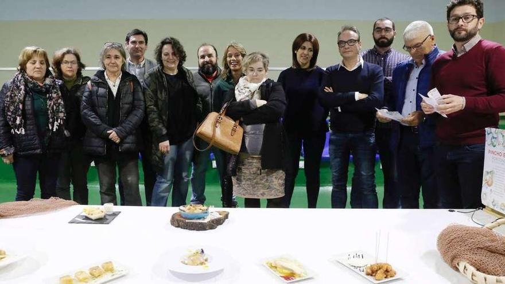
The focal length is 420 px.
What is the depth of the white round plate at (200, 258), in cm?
124.3
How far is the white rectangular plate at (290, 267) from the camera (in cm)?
120.5
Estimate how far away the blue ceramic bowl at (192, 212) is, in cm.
160.4
